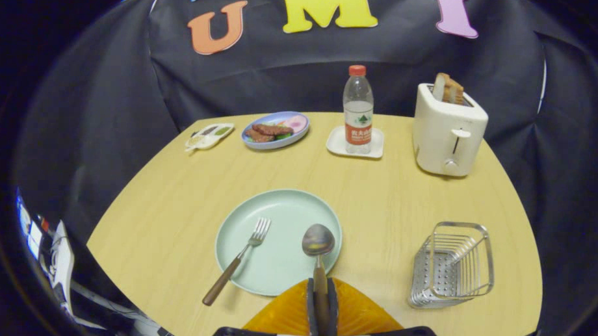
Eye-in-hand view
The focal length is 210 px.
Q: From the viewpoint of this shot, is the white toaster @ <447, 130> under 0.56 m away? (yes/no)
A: yes
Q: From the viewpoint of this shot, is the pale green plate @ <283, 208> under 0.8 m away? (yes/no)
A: yes
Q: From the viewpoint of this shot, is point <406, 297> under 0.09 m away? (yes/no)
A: no
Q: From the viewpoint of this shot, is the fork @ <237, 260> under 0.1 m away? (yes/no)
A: no
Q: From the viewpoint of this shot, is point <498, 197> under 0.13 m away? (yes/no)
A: no
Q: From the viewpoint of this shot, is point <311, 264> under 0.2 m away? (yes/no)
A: no
